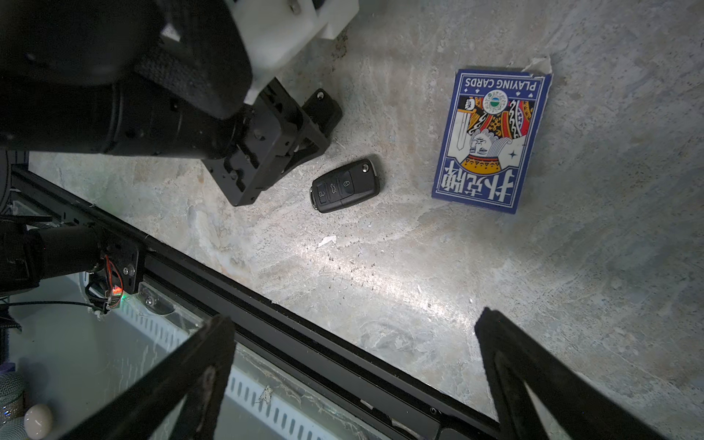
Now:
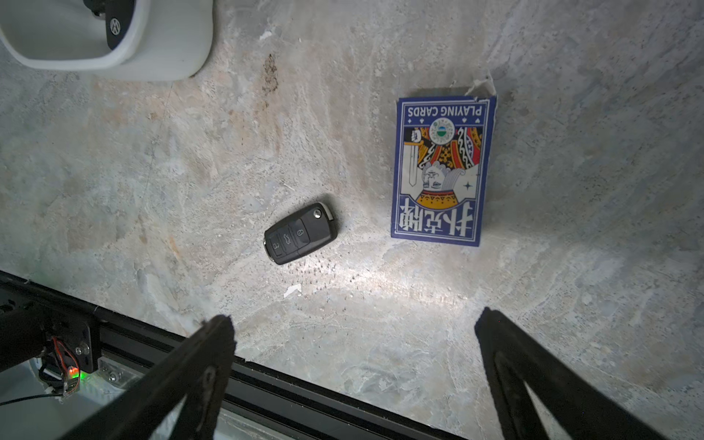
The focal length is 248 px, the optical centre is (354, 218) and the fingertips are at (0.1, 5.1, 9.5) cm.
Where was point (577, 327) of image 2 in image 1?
[603, 310]
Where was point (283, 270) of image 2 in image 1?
[322, 221]
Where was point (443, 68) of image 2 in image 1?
[502, 50]
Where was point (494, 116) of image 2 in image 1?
[547, 93]
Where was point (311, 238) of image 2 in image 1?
[355, 190]
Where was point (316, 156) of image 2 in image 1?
[370, 119]
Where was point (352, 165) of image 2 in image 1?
[403, 130]
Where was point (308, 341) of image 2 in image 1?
[334, 291]
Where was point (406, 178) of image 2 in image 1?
[454, 142]
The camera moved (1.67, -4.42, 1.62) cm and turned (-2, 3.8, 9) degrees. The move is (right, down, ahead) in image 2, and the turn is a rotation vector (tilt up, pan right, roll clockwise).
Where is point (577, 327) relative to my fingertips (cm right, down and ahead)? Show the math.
Same point in image 1: (603, 310)
Lens distortion: small
Without the rotation = (603, 310) rotated by (2, -3.8, -9) degrees = (580, 259)
Disparity in y = 259 - 327 = -68 px
Pixels from centre = 259 - 218 = 41 px
Depth = (focal length * move down - pixels from centre * move ahead) / disparity = (248 * (-4.42) - 41 * 1.62) / (-68) = (-1096.16 - 66.42) / (-68) = -1162.58 / (-68) = 17.1 cm
Right of the camera ≈ 15.4 cm
Down from the camera ≈ 7.1 cm
Offset = (right, down, depth) - fingertips = (15.4, 7.1, 17.1) - (0.1, 5.1, 9.5) = (15.3, 2.0, 7.6) cm
Between the fingers? no
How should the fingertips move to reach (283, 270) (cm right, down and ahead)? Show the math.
Same point in image 1: (322, 221)
Lens distortion: small
Without the rotation = (322, 221) rotated by (2, -3.8, -9) degrees = (305, 219)
Disparity in y = 219 - 270 = -51 px
Pixels from centre = 219 - 218 = 1 px
Depth = (focal length * move down - pixels from centre * move ahead) / disparity = (248 * (-4.42) - 1 * 1.62) / (-51) = (-1096.16 - 1.62) / (-51) = -1097.78 / (-51) = 21.5 cm
Right of the camera ≈ -6.2 cm
Down from the camera ≈ 4.2 cm
Offset = (right, down, depth) - fingertips = (-6.2, 4.2, 21.5) - (0.1, 5.1, 9.5) = (-6.3, -0.9, 12.0) cm
Between the fingers? no
